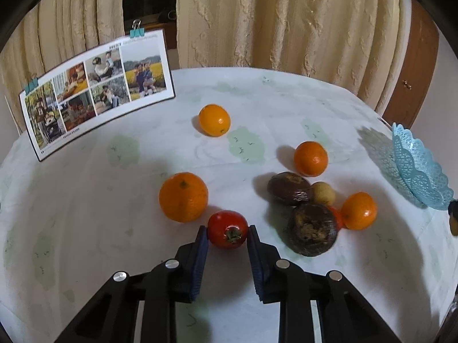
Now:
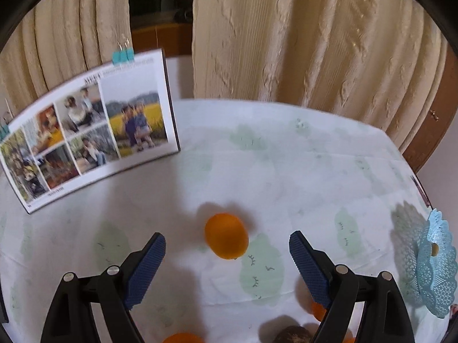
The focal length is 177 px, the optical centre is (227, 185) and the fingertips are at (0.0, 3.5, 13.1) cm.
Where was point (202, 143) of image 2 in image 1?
[192, 91]
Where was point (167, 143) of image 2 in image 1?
[166, 90]
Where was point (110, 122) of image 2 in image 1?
[126, 75]
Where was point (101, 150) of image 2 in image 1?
[116, 95]
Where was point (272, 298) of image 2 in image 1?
[259, 161]
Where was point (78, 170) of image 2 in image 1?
[95, 112]
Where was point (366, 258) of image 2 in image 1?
[338, 148]
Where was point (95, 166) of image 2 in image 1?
[110, 107]
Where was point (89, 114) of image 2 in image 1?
[111, 69]
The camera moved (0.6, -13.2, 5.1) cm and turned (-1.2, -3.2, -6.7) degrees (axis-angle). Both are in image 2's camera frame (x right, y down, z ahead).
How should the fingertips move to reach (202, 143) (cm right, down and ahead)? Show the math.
Same point in image 1: (192, 91)
Lens distortion: too large to triangulate
Depth ≈ 24.9 cm
Right of the camera ≈ -3.6 cm
Down from the camera ≈ -6.2 cm
From the fingertips = (right, down, depth) - fingertips = (-3.6, -6.2, 24.9) - (0.0, 3.5, 13.1) = (-3.6, -9.7, 11.8) cm
Between the fingers? no
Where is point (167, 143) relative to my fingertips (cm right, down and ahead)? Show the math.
Same point in image 1: (166, 90)
Lens distortion: too large to triangulate
Depth ≈ 22.0 cm
Right of the camera ≈ -8.0 cm
Down from the camera ≈ -5.7 cm
From the fingertips = (right, down, depth) - fingertips = (-8.0, -5.7, 22.0) - (0.0, 3.5, 13.1) = (-8.0, -9.2, 8.9) cm
Between the fingers? no
